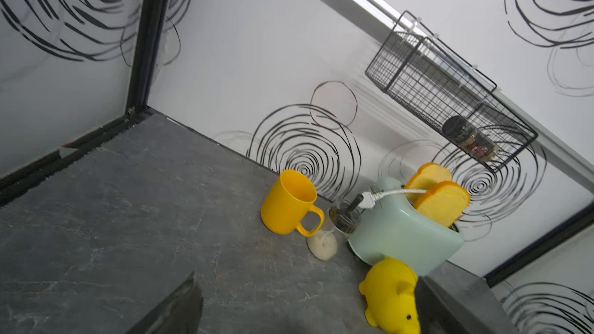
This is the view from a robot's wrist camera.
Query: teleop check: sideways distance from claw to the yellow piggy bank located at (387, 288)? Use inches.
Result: right by 5.5
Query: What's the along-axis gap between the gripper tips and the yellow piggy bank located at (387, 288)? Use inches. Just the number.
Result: 7.6
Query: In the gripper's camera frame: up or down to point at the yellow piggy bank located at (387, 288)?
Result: down
